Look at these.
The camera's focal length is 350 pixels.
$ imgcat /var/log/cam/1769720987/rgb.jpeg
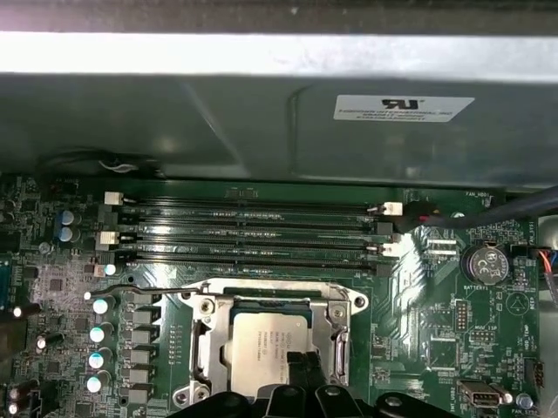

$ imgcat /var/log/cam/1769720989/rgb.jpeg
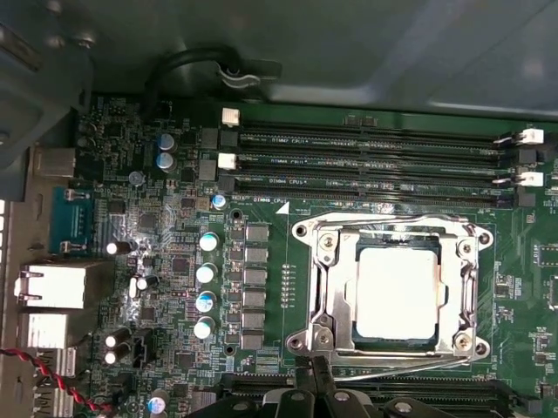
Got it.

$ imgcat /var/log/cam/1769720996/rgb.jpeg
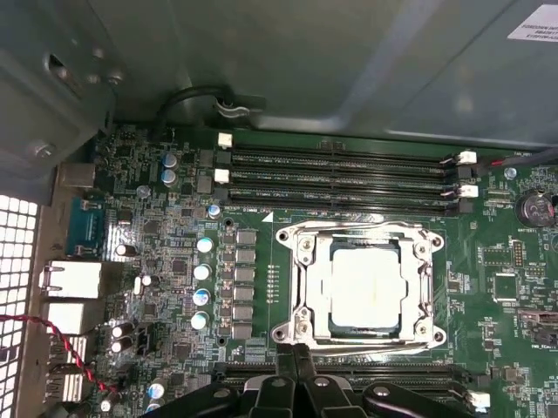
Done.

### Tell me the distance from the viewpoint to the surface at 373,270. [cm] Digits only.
19.6

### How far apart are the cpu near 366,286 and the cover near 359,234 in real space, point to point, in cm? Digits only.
3.0

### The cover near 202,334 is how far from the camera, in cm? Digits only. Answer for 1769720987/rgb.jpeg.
18.1

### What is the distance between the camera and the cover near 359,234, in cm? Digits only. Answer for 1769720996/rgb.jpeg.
20.2

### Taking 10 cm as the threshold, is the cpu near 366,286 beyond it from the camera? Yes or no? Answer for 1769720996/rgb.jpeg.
Yes.

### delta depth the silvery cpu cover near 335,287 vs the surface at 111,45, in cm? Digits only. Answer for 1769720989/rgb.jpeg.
3.9

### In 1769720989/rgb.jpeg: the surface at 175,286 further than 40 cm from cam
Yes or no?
No.

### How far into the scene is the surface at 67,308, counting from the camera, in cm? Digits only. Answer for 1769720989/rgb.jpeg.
14.2

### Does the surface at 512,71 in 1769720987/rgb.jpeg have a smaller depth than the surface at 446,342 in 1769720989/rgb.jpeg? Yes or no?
Yes.

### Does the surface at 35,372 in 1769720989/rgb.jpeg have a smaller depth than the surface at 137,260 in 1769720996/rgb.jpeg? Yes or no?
Yes.

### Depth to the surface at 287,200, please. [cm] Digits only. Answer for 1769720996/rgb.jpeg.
20.4

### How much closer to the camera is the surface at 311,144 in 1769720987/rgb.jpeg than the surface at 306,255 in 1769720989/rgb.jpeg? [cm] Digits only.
5.1

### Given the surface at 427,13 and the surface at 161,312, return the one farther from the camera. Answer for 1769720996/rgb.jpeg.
surface at 161,312

